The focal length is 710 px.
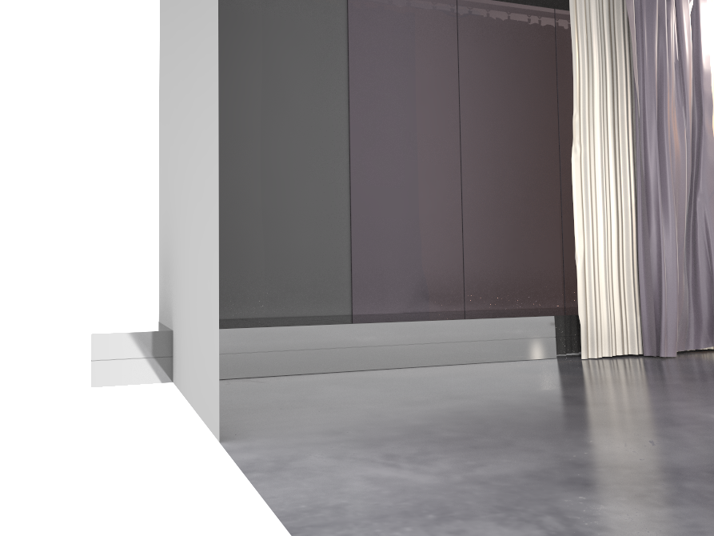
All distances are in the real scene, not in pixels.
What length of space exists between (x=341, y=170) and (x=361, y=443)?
3366 mm

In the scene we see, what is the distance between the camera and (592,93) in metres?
5.02

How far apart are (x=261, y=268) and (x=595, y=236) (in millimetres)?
2445

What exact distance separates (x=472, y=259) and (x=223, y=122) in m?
2.33

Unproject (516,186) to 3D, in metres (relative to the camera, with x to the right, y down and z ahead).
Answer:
(1.39, -0.71, 6.14)

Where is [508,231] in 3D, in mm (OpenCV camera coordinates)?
(1303, -315, 6100)

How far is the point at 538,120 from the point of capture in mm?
6237

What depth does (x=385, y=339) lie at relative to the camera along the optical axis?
15.1 feet

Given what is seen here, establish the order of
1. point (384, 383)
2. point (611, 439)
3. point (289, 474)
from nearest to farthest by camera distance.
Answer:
point (289, 474) < point (611, 439) < point (384, 383)

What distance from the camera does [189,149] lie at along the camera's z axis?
342cm

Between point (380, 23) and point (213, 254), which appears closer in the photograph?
point (213, 254)

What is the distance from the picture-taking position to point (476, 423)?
287 cm

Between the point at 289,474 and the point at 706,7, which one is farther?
the point at 706,7

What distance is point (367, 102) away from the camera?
5.67 meters

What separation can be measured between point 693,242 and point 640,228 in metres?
0.55

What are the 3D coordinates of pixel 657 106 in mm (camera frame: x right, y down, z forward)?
(2173, -1170, 5068)

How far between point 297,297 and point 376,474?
11.1 ft

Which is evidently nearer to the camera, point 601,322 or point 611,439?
point 611,439

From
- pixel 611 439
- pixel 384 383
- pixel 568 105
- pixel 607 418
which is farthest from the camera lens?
pixel 568 105

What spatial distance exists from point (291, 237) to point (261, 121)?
3.02 feet

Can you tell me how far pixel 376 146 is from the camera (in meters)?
5.69

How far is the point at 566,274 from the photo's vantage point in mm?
6301

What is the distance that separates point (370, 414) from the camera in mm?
3082
